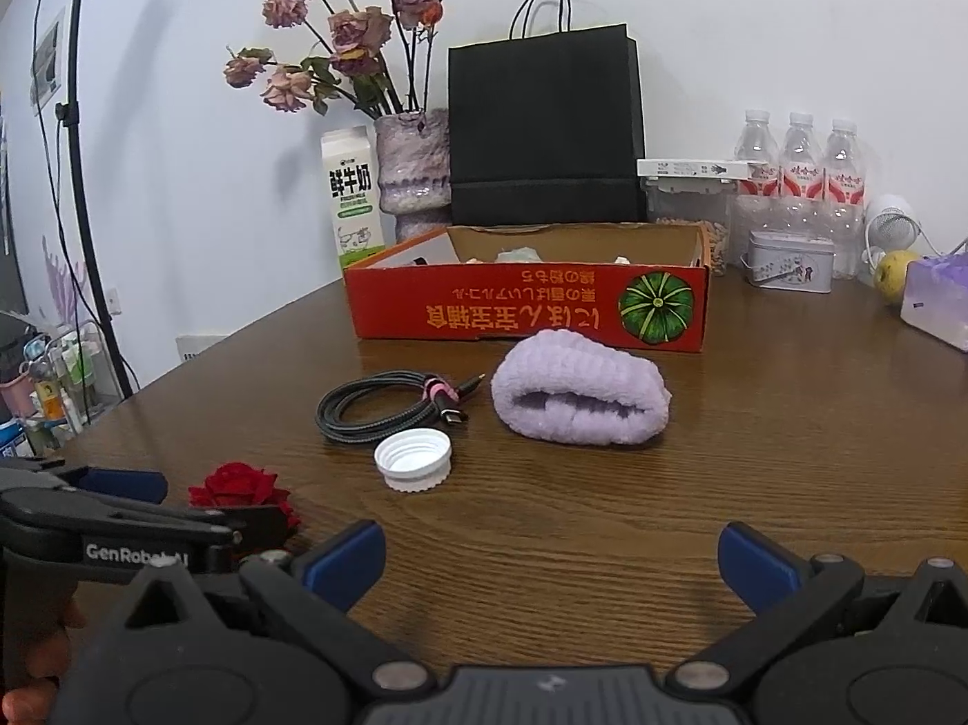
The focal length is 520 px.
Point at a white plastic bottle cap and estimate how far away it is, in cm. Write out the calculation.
Position in the image: (412, 459)
Endpoints: (378, 468), (450, 452)
Size in the image = √((450 - 378)² + (468 - 452)²) = 74 px
Actual size ≈ 3.9 cm
Depth = focal length × actual size / size in the image = 520 × 3.9 / 74 = 27.4 cm
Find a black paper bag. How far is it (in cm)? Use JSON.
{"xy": [546, 120], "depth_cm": 58.0}
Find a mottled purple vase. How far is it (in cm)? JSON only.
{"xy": [412, 141], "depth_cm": 62.2}
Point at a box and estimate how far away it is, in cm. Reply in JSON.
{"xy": [415, 291], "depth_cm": 43.5}
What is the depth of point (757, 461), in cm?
26.8
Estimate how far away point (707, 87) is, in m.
0.59
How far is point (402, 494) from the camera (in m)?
0.26
